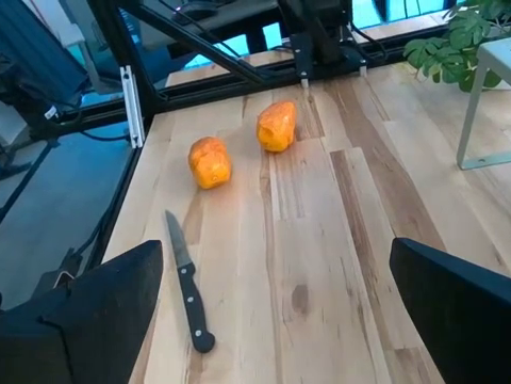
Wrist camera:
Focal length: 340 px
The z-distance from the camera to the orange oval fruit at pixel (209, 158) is 19 in.
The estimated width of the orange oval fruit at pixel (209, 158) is 2 in.
